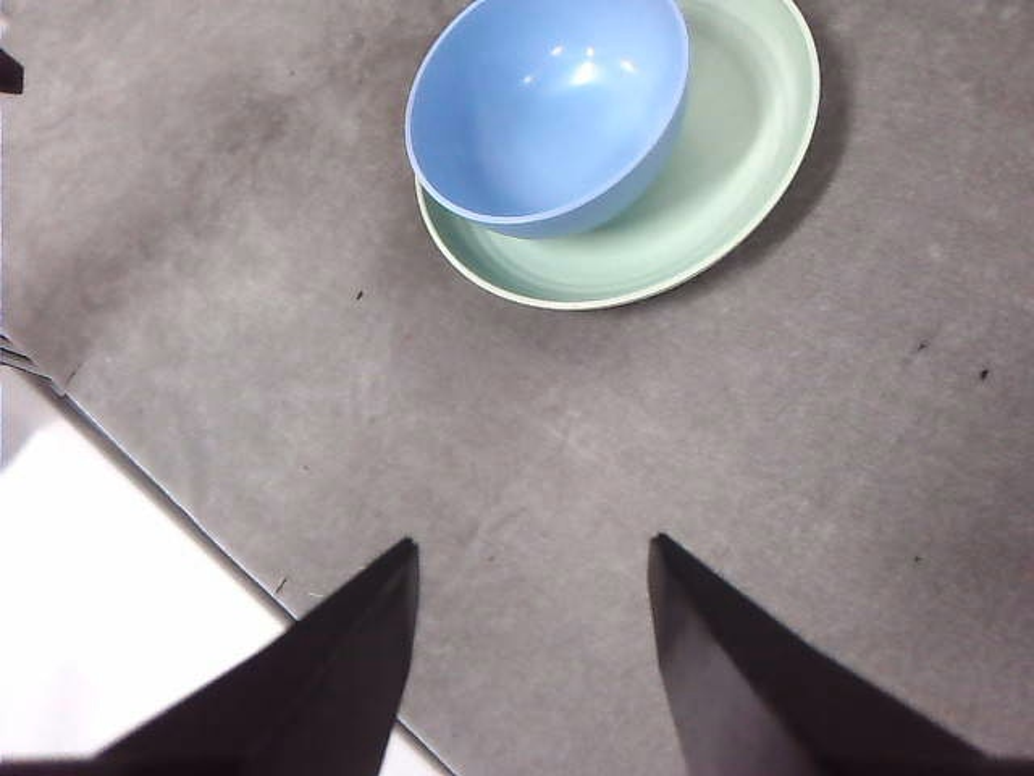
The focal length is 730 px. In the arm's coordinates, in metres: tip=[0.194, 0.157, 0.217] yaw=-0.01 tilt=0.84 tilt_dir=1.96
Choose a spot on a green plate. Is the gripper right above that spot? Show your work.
Green plate: pixel (752, 112)
Going straight down, the gripper lands at: (722, 633)
Gap right in the picture ≈ 0.037 m
Gap up in the picture ≈ 0.230 m
Picture right, in the arm's axes = (cos(yaw), sin(yaw)) = (cos(-0.01), sin(-0.01)) = (1.000, -0.010)
Picture up, in the arm's axes = (-sin(yaw), cos(yaw)) = (0.010, 1.000)
Move = gap right × picture right + gap up × picture up = 0.037 × (1.000, -0.010) + 0.230 × (0.010, 1.000) = (0.039, 0.230) m
Goal = tip + move = (0.194, 0.157) + (0.039, 0.230) = (0.233, 0.387) m
Length of the move = √(0.039² + 0.230²) = 0.233 m
Lined up (within 0.02 m)? 0.233 ≥ 0.02, so no
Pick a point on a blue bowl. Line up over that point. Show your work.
Blue bowl: pixel (543, 112)
Going straight down, the gripper lands at: (722, 633)
Gap right in the picture ≈ -0.065 m
Gap up in the picture ≈ 0.256 m
Picture right, in the arm's axes = (cos(yaw), sin(yaw)) = (cos(-0.01), sin(-0.01)) = (1.000, -0.010)
Picture up, in the arm's axes = (-sin(yaw), cos(yaw)) = (0.010, 1.000)
Move = gap right × picture right + gap up × picture up = -0.065 × (1.000, -0.010) + 0.256 × (0.010, 1.000) = (-0.062, 0.257) m
Goal = tip + move = (0.194, 0.157) + (-0.062, 0.257) = (0.132, 0.414) m
Length of the move = √((-0.062)² + 0.257²) = 0.264 m
Already lined up (within 0.02 m)? 0.264 ≥ 0.02, so no
